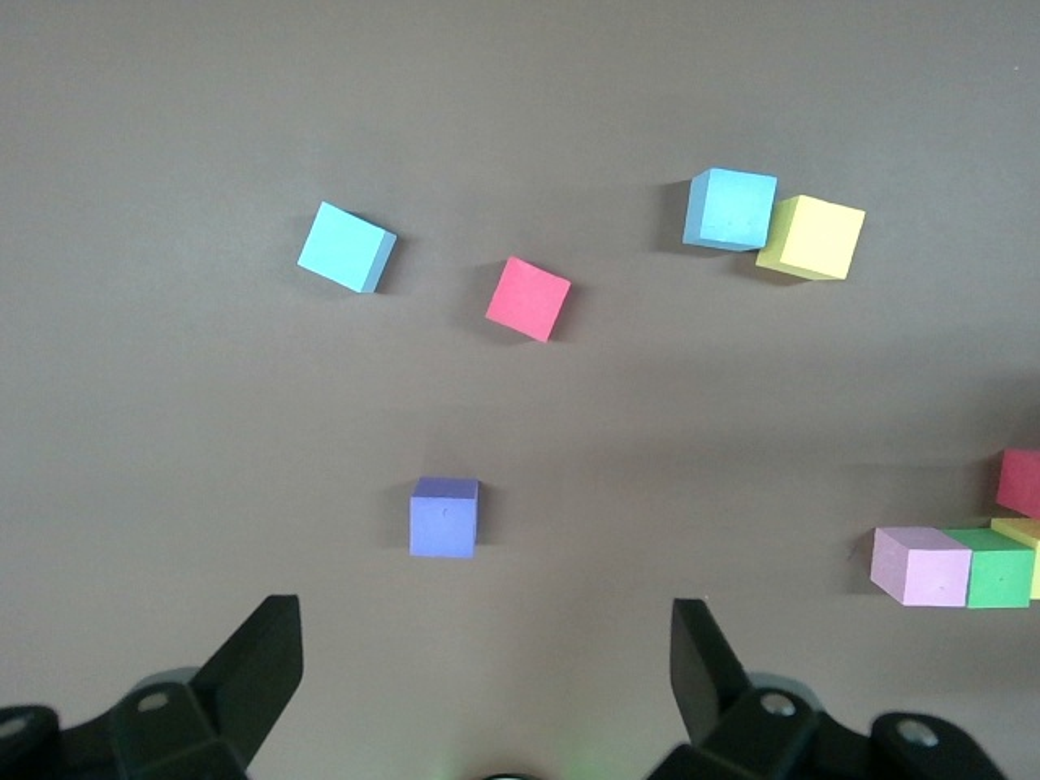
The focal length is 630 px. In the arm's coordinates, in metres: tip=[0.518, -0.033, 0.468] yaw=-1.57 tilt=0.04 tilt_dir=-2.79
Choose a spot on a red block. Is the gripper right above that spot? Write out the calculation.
Red block: at (528, 296)
Going straight down, the gripper lands at: (508, 400)
Error right in the picture: about 0.020 m
Error up in the picture: about 0.100 m
Picture right, in the arm's axes = (cos(yaw), sin(yaw)) = (cos(-1.57), sin(-1.57)) = (0.001, -1.000)
Picture up, in the arm's axes = (-sin(yaw), cos(yaw)) = (1.000, 0.001)
Move = error right * picture right + error up * picture up = 0.020 * (0.001, -1.000) + 0.100 * (1.000, 0.001) = (0.100, -0.020) m
Target = tip + move = (0.518, -0.033) + (0.100, -0.020) = (0.618, -0.053) m
Length of the move = sqrt(0.100^2 + (-0.020)^2) = 0.102 m
Lined up (within 0.02 m)? 0.102 >= 0.02, so no
